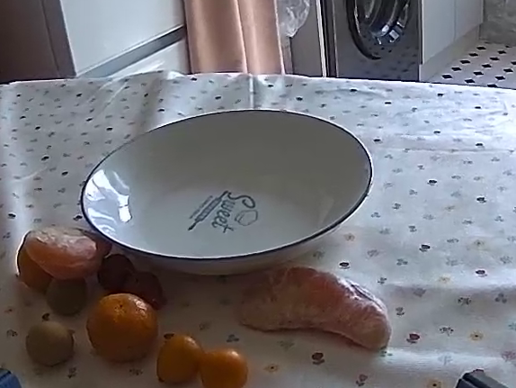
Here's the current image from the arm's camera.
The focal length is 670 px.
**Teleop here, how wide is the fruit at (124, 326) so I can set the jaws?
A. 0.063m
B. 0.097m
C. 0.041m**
C.

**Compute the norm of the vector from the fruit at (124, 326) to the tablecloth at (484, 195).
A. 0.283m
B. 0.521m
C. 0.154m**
A.

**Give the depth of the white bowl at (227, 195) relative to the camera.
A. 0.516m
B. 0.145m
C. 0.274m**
A.

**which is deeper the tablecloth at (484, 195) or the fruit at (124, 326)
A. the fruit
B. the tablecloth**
B.

